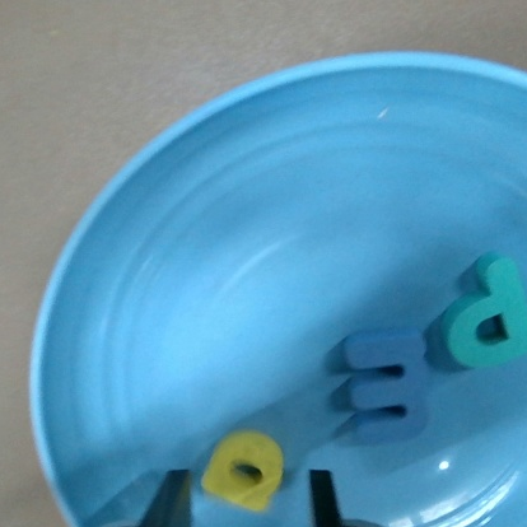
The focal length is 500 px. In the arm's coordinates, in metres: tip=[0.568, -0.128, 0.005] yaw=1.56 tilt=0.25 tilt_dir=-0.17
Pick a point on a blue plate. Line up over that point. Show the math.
Blue plate: pixel (250, 255)
Going straight down, the gripper lands at: (247, 497)
Offset right in the image ≈ 0.003 m
Offset up in the image ≈ 0.081 m
Image right, in the arm's axes = (cos(yaw), sin(yaw)) = (cos(1.56), sin(1.56)) = (0.011, 1.000)
Image up, in the arm's axes = (-sin(yaw), cos(yaw)) = (-1.000, 0.011)
Move = offset right × image right + offset up × image up = 0.003 × (0.011, 1.000) + 0.081 × (-1.000, 0.011) = (-0.081, 0.004) m
Target = tip + move = (0.568, -0.128) + (-0.081, 0.004) = (0.487, -0.124) m
Distance to move = √((-0.081)² + 0.004²) = 0.081 m
Lined up before moving (within 0.02 m)? 0.081 ≥ 0.02, so no
